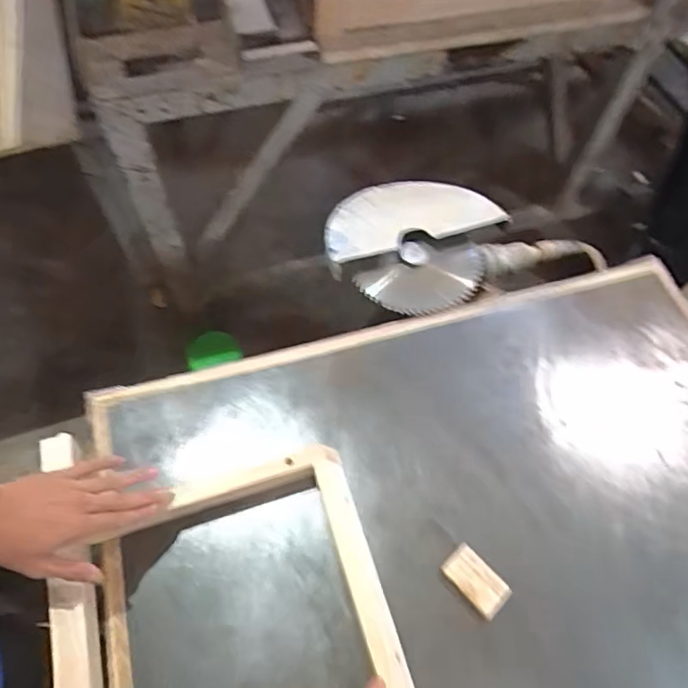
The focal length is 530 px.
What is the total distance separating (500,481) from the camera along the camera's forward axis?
0.642m

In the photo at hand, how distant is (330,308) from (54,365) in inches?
32.33

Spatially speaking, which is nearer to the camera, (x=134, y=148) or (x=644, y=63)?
(x=134, y=148)

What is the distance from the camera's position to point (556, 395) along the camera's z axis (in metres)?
0.696

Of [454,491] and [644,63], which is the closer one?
[454,491]

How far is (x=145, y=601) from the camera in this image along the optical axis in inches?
21.72

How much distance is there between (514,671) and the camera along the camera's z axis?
0.543 metres

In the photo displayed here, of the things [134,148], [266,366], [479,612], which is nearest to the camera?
[479,612]

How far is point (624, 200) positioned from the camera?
1553 millimetres

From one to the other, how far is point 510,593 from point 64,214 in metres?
1.765

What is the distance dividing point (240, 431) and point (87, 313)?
3.823 feet

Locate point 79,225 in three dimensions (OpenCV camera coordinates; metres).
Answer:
(-0.862, -0.386, 1.723)

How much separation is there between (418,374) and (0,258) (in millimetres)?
1594

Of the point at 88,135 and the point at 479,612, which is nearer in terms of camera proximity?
the point at 479,612

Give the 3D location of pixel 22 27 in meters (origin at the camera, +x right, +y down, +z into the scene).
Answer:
(-0.573, -0.564, 0.944)

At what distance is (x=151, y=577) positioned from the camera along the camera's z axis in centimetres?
56.2

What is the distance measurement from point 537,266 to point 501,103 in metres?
1.482

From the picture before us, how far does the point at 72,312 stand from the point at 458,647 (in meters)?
1.485

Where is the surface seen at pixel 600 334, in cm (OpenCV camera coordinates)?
(36.0, -1.4, 74.5)

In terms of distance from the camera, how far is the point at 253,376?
0.698 m

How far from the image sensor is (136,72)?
85.9 centimetres

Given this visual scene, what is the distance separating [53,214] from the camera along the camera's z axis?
1757mm

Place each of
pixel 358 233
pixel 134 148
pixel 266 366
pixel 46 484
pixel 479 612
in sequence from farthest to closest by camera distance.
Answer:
1. pixel 134 148
2. pixel 358 233
3. pixel 266 366
4. pixel 479 612
5. pixel 46 484
